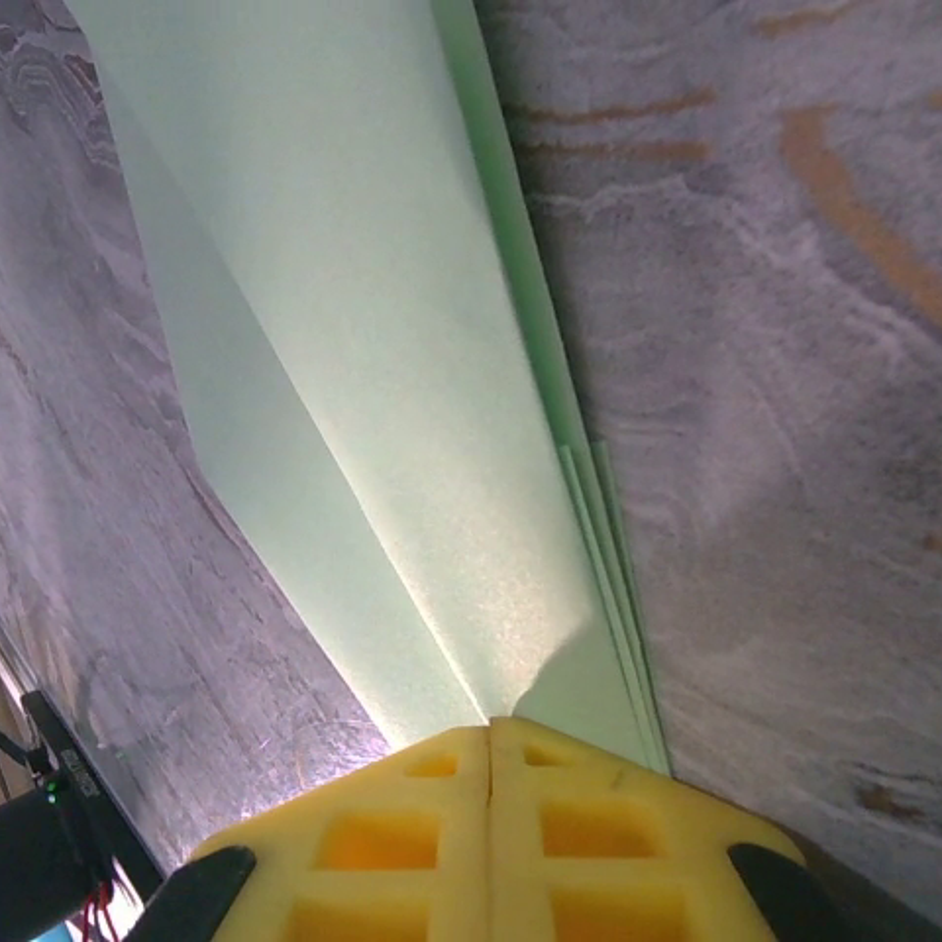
In the wrist camera image, what side-to-side and up-down translation aligns the tool tip with the curled light green paper sheet seen at (309, 138)? Tell me briefly.
The move is 2.0 centimetres to the left and 6.9 centimetres up.
Estimate depth: the curled light green paper sheet seen at (309, 138). Tell me briefly.
Depth: 8.5 centimetres.
